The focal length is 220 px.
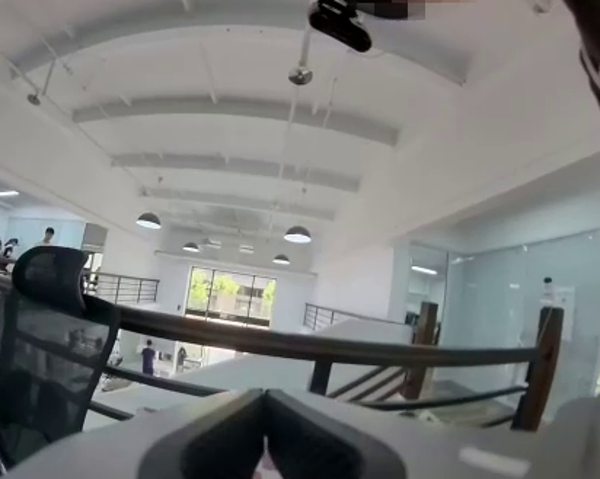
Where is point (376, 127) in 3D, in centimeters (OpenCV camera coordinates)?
(120.4, -174.5, 332.7)

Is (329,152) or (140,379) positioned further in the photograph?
(329,152)

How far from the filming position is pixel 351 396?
6.579 feet

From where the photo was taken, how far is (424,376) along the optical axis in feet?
6.814

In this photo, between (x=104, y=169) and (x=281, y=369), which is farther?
(x=104, y=169)

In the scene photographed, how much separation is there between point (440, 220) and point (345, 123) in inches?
74.79

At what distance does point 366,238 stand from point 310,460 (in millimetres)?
4331

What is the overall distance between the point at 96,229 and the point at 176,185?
7.006 feet

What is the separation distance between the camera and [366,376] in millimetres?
2083

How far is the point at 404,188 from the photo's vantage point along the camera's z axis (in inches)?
128.46

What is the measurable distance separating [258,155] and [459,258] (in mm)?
4172

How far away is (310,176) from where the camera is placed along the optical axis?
440.6 centimetres

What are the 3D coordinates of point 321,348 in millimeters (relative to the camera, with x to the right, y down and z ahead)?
(73, 330, 623)

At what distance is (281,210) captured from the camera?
5312 millimetres

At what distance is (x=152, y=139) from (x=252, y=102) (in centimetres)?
197.6

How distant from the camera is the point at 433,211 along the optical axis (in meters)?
2.637

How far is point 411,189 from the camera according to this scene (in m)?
3.096

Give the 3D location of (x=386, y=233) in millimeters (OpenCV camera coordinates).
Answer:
(1416, -118, 3608)

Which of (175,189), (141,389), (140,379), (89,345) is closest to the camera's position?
(89,345)

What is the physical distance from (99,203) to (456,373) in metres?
7.361

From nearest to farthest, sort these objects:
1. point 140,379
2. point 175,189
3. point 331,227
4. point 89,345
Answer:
point 89,345 → point 140,379 → point 175,189 → point 331,227

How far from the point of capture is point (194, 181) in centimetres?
451.4
